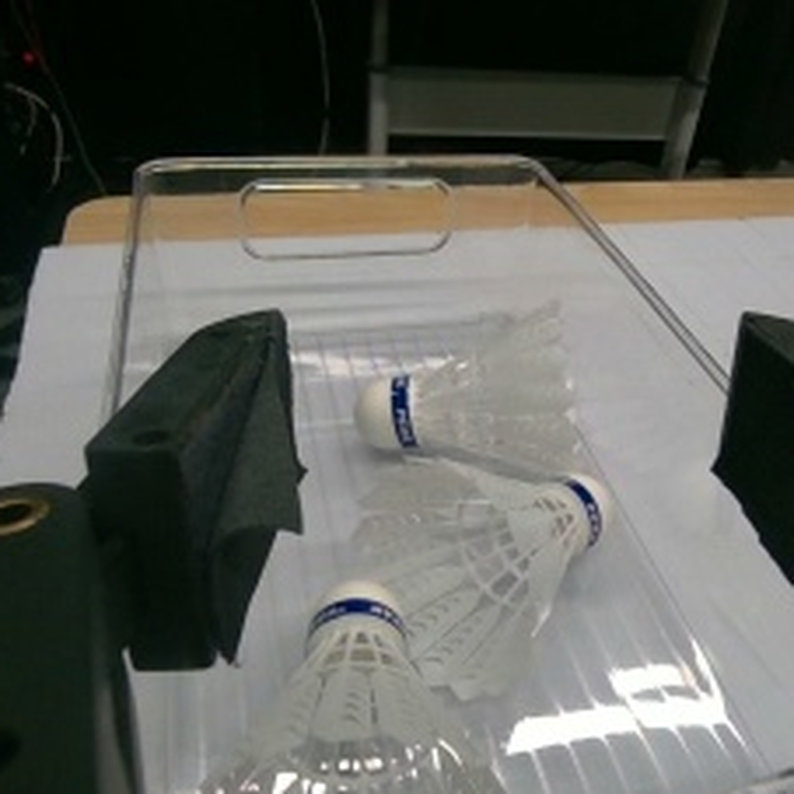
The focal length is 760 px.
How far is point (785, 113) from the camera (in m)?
1.879
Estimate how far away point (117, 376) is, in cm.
18.7
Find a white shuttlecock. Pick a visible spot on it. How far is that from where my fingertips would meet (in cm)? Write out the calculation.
Where the fingertips would meet: pixel (507, 384), depth ≈ 10.8 cm
White shuttlecock: pixel (470, 536), depth ≈ 20.9 cm
Ahead = object depth − fingertip depth = 20.9 − 10.8 = 10.1 cm
Right of the fingertips ≈ -0.6 cm
Down from the fingertips ≈ 3.7 cm
Total distance = √(ahead² + right² + down²) = √(10.1² + (-0.6)² + 3.7²) = 10.8 cm
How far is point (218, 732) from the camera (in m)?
0.196
